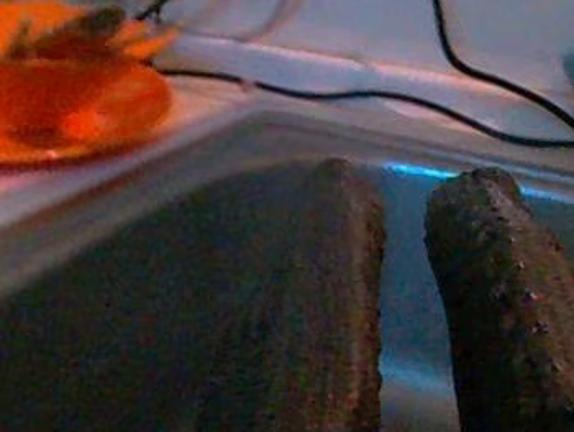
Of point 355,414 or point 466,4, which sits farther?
point 466,4

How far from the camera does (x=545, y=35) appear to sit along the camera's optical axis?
0.438m

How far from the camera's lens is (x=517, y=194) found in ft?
0.290

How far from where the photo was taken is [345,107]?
51.5 centimetres

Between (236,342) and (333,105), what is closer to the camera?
(236,342)

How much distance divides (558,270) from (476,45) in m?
0.431

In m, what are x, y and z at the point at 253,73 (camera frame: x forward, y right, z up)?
(0.552, -0.028, 0.122)

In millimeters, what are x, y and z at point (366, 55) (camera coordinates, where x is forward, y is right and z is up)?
(516, 64, 130)

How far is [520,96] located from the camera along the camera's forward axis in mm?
458

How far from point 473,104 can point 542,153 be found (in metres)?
0.066

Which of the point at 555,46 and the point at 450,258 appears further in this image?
the point at 555,46

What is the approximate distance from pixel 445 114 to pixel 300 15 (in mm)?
146

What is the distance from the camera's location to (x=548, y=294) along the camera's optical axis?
67mm

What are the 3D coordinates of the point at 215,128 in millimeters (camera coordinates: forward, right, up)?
(463, -49, 62)

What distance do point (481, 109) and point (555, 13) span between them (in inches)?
3.44

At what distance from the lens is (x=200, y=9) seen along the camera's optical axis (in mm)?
559

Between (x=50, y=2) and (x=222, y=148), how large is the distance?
0.192 metres

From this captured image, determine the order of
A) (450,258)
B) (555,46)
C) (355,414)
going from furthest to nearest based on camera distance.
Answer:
(555,46), (450,258), (355,414)

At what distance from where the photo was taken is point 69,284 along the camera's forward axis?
30.7 centimetres

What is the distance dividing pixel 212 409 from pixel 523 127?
44.3 centimetres

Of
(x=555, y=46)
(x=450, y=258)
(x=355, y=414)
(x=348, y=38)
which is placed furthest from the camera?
(x=348, y=38)

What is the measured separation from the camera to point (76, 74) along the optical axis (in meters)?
0.376

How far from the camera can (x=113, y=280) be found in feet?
1.089
